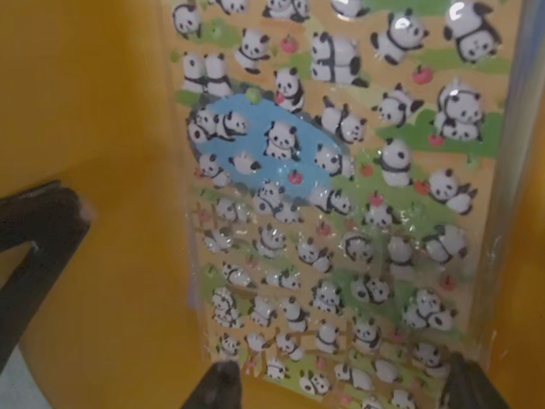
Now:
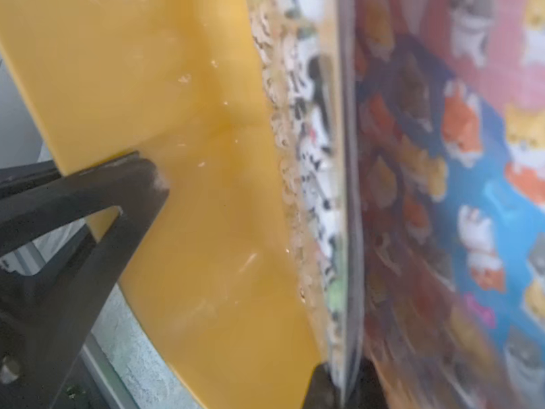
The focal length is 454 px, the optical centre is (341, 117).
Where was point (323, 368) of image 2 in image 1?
on the gripper
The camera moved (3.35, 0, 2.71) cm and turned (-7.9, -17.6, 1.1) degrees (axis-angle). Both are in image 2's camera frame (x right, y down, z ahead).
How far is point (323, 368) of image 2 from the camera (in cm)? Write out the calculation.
Same point in image 1: it moves with the camera, so can't triangulate
Depth by eye: about 8.7 cm
